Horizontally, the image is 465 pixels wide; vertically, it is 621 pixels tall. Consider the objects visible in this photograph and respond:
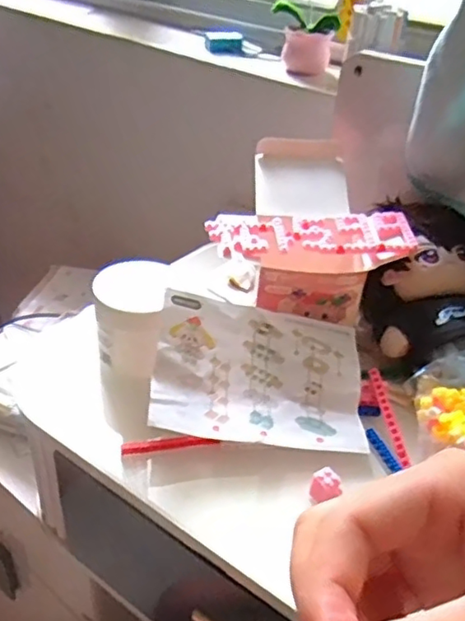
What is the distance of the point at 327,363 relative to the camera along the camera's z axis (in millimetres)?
489

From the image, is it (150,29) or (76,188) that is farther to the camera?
(76,188)

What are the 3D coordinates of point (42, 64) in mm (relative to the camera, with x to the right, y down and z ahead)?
(-303, -387, 973)

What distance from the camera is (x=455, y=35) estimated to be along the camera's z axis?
504mm

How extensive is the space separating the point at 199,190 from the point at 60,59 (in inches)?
11.78

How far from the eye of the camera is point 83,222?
108.4 cm

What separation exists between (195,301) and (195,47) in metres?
0.452

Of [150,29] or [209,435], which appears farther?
[150,29]

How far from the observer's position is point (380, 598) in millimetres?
206

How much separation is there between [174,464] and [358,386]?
16.3cm

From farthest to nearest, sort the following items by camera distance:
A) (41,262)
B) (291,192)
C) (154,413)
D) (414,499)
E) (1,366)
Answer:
(41,262) → (1,366) → (291,192) → (154,413) → (414,499)

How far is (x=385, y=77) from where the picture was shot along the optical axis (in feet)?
1.922

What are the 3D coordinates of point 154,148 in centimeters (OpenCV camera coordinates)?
(-12.1, -24.7, 93.8)

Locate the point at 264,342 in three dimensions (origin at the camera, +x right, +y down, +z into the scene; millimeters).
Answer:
(26, 27, 490)

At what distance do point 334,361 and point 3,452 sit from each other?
1.312 feet

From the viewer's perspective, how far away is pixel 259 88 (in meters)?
0.754

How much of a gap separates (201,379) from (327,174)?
269 mm

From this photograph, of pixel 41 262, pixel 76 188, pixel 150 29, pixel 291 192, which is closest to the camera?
pixel 291 192

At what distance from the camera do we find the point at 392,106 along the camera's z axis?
604mm

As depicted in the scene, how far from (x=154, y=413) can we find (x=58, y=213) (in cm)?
78.3

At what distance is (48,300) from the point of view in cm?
88.6

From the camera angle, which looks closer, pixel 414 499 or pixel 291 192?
pixel 414 499

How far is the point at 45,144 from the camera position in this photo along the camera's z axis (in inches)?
41.30
